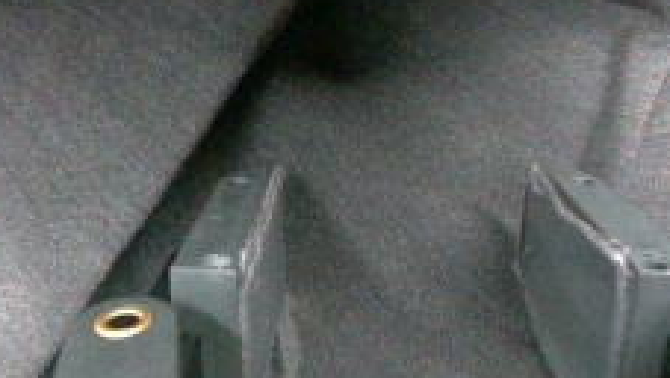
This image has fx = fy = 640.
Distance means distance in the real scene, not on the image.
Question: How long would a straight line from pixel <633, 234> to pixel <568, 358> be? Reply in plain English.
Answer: distance from pixel <633, 234> to pixel <568, 358> is roughly 2.0 cm

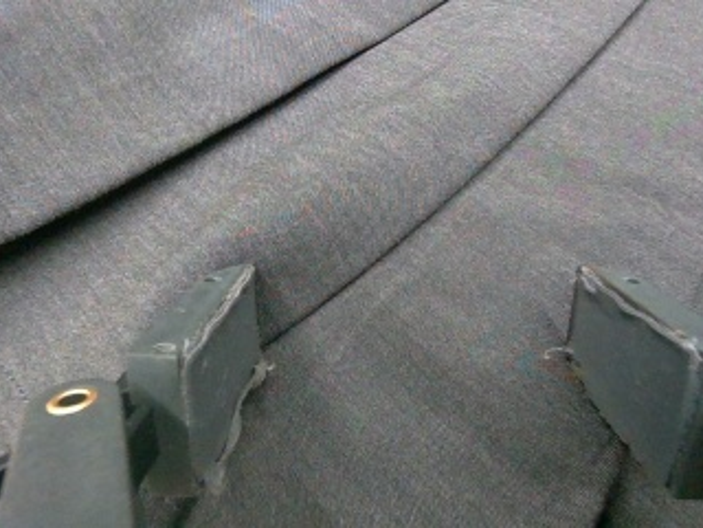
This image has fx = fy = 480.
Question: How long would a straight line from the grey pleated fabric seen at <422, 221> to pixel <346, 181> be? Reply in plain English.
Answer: distance from the grey pleated fabric seen at <422, 221> to pixel <346, 181> is roughly 2.1 cm

